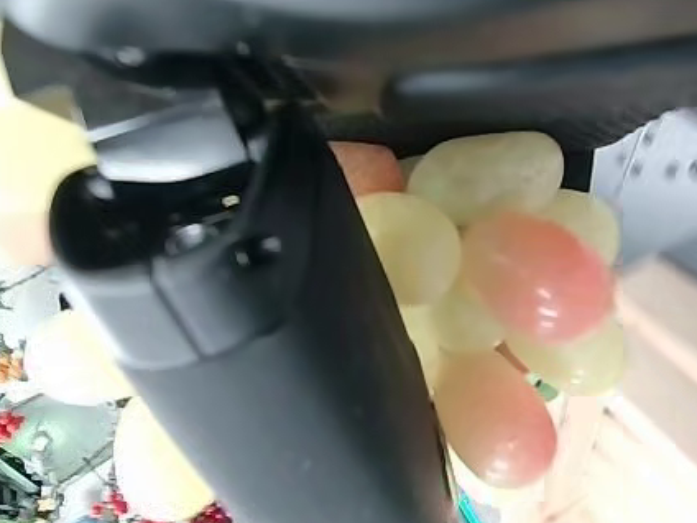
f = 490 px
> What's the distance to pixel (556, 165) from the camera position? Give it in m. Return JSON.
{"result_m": 0.097}
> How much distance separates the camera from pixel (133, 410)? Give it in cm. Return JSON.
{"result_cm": 9.3}
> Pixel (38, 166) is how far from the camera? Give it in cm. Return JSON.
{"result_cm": 8.9}
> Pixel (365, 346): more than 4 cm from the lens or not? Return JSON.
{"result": true}
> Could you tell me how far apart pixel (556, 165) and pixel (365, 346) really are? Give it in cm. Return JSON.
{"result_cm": 6.1}
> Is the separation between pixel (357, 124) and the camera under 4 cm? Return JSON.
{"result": false}
